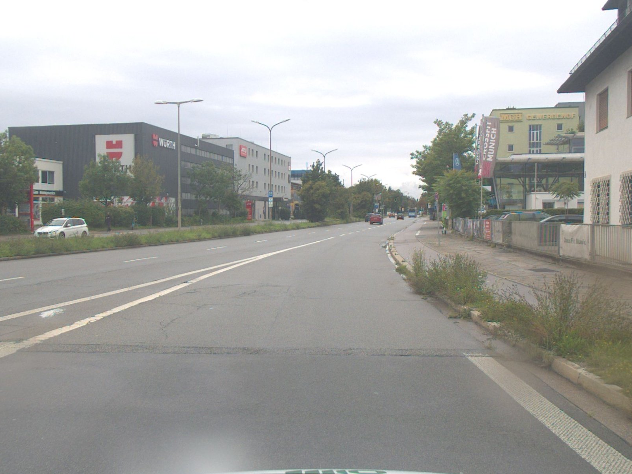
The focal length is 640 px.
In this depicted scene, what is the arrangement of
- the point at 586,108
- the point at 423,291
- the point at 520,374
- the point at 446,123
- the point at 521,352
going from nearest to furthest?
the point at 520,374
the point at 521,352
the point at 423,291
the point at 586,108
the point at 446,123

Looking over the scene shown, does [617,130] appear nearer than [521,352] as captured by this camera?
No

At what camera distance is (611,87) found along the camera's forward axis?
22.4 metres

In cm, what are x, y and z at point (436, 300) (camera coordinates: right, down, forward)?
(251, 126, 1338)

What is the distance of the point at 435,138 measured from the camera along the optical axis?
6979cm

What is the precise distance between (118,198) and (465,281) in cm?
5878

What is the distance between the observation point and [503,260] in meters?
21.4

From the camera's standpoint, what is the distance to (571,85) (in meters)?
26.2

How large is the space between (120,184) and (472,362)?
63.0 m

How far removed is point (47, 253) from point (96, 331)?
55.9ft

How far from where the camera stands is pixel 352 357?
749 centimetres

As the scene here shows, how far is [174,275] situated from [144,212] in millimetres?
57486

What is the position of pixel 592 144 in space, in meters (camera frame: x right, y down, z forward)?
(10.82, -3.43, 25.18)

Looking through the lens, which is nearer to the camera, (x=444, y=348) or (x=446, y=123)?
(x=444, y=348)

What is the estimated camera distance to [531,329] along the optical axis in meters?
7.99

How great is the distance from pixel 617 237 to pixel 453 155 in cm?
4762

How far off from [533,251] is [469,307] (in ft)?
42.1

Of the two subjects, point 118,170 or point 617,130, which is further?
point 118,170

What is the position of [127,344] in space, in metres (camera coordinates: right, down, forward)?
(-2.36, 1.28, 7.95)

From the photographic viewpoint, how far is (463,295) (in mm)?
11738

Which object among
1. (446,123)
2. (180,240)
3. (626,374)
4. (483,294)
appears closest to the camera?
(626,374)

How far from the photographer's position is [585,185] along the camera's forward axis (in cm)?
2616

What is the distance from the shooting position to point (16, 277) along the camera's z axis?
53.7ft
